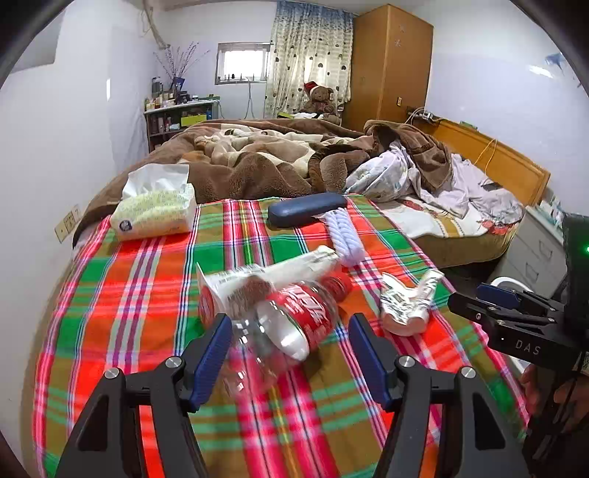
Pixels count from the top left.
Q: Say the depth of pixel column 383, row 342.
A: 87mm
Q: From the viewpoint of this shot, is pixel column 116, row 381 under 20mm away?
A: no
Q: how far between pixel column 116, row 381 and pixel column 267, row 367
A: 108mm
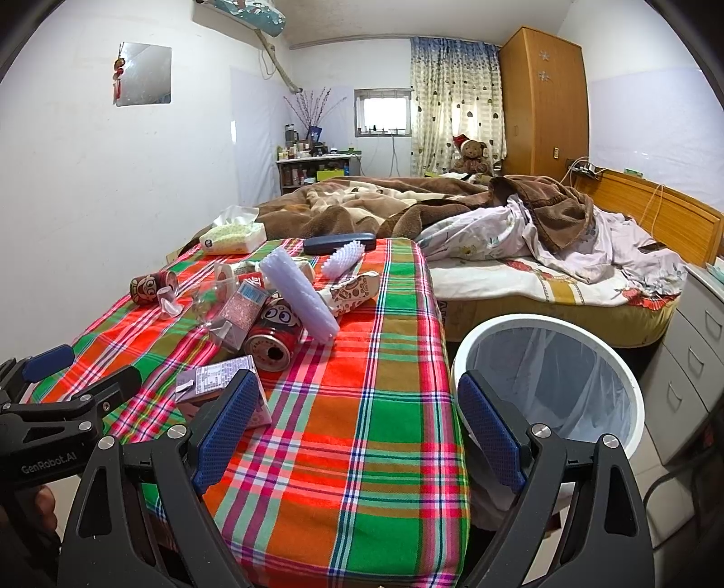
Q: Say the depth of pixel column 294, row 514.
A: 141mm
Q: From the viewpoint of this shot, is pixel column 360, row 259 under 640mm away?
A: yes
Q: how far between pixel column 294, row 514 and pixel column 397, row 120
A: 2956mm
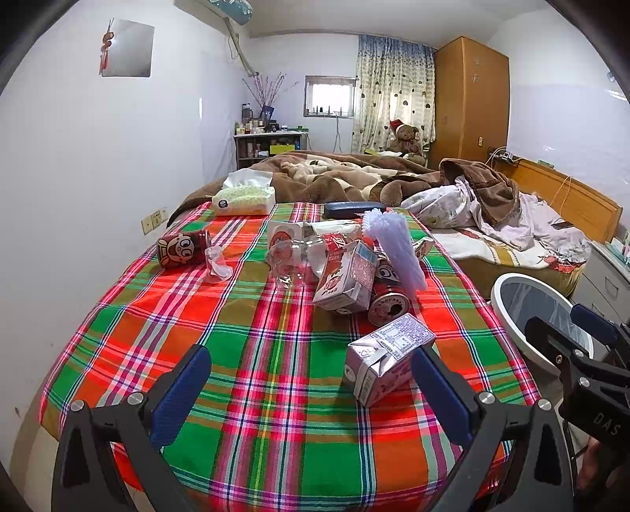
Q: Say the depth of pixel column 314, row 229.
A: 364mm
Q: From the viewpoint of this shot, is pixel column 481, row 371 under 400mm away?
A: yes
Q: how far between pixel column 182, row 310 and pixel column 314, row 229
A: 221mm
